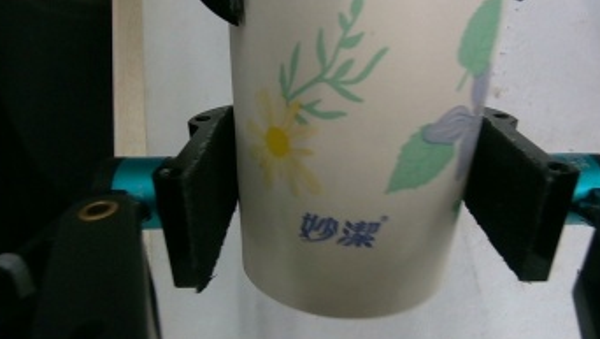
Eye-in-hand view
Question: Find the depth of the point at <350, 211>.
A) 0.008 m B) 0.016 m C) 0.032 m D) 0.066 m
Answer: D) 0.066 m

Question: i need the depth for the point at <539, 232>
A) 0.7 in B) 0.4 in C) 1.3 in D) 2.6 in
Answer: D) 2.6 in

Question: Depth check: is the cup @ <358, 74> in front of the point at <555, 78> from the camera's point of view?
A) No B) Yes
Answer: B) Yes

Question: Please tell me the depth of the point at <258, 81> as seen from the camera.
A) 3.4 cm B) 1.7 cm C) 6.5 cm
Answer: C) 6.5 cm

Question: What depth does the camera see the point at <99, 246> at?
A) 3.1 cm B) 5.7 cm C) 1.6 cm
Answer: B) 5.7 cm

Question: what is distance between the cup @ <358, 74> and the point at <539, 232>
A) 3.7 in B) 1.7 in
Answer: B) 1.7 in

